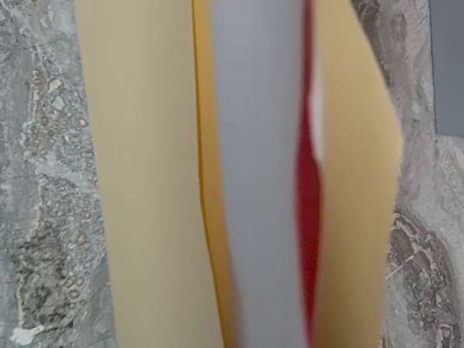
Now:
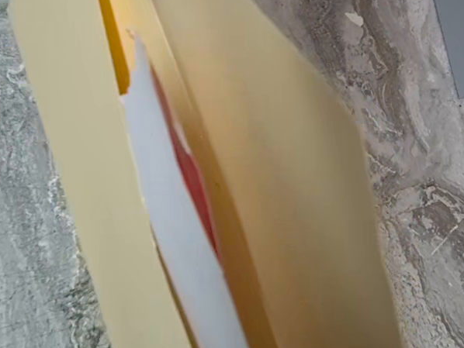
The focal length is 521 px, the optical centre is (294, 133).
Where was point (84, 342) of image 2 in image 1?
[29, 300]
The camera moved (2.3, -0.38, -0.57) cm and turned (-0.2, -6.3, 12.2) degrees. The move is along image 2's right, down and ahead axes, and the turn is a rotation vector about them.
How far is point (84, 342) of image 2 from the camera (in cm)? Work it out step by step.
In image 1: (29, 300)
Lens distortion: small, but non-square pixels can throw off triangulation
Depth by eye ≈ 22.2 cm
